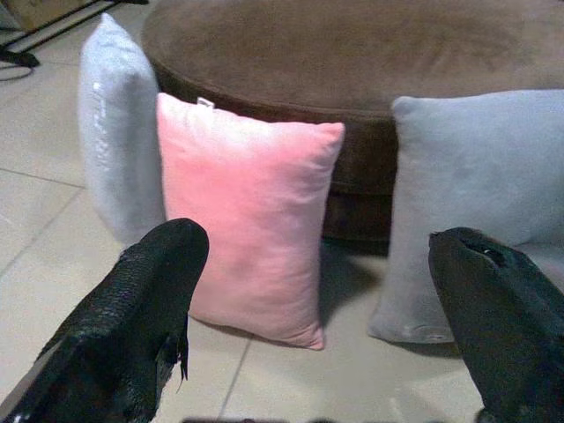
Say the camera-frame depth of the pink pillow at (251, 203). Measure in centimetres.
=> 45.3 centimetres.
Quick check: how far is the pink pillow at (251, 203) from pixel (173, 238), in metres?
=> 0.371 metres.
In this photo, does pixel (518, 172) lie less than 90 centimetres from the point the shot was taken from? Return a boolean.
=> True
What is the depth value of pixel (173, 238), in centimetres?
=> 8.3 centimetres.
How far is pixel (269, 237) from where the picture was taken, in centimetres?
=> 47.7 centimetres.
